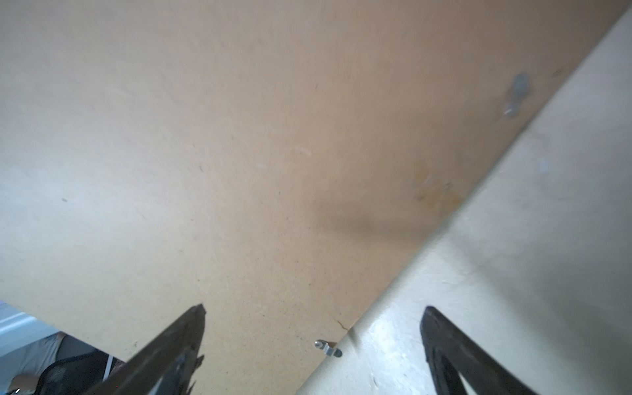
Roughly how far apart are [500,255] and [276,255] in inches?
5.73

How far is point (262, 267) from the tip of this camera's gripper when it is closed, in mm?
86

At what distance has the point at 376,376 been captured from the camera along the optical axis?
16.4cm

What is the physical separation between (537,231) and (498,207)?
21 millimetres

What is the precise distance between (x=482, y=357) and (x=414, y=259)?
0.105m

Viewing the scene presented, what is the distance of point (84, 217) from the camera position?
166mm

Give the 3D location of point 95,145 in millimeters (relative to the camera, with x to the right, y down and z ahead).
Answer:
(-146, -31, 149)

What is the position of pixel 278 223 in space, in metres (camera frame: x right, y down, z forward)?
(-0.024, 0.019, 0.162)

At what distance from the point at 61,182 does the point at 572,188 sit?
324 mm

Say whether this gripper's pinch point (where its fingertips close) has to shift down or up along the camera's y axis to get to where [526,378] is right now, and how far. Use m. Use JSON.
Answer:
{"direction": "down", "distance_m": 0.037}

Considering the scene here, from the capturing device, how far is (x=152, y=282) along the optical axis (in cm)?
17.6

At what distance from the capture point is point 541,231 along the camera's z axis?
123mm

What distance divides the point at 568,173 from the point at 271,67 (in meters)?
0.178

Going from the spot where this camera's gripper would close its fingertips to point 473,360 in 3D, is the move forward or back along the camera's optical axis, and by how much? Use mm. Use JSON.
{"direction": "back", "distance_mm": 29}

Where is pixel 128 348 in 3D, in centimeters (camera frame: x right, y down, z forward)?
(-16.2, 12.6, 19.4)

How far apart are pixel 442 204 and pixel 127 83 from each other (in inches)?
8.72

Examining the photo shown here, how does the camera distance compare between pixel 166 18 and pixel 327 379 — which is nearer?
pixel 166 18

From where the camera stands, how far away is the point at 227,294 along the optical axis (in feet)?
0.582

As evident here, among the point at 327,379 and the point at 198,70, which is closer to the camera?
the point at 198,70

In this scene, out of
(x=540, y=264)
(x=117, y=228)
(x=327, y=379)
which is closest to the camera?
(x=540, y=264)

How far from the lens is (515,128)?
142 mm

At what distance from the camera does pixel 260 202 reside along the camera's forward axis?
15.8 cm

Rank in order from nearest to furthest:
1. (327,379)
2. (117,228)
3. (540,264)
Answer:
1. (540,264)
2. (117,228)
3. (327,379)

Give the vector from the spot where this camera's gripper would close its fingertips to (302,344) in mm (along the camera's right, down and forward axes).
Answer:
(-8, 69, 96)

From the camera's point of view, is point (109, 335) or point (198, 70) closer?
point (198, 70)

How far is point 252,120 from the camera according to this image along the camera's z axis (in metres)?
0.146

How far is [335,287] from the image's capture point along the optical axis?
178mm
